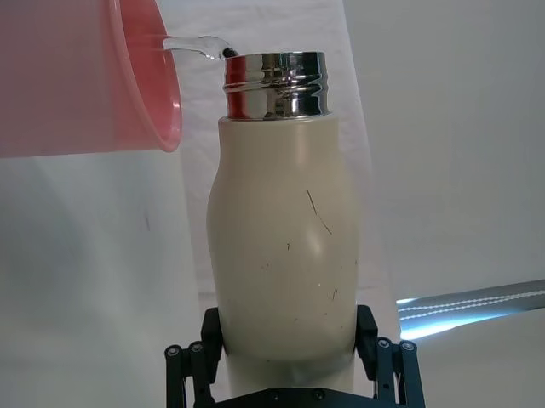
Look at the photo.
How far back from the lens is the point at (285, 162)? Tell me briefly.
Approximately 4.8 inches.

How far back from the lens is the point at (41, 370)? Tell me briefly.
Approximately 6.1 inches.

How far back from the lens is the point at (285, 183)? Tell me briefly.
Approximately 4.8 inches.

How far back from the lens is the point at (266, 95)? Tell me briefly.
Approximately 4.6 inches.

How far back from the lens is the point at (460, 307)? Tell me briefly.
Approximately 30.1 inches.

How far back from the lens is the point at (104, 199)? Tell me briefly.
Approximately 9.7 inches.

I'd like the distance from the camera to the point at (42, 54). Tell me briefly.
3.8 inches, roughly.

Kindly provide the distance between the point at (285, 162) and the point at (285, 183). Tell me briefly.
Roughly 0.3 inches.

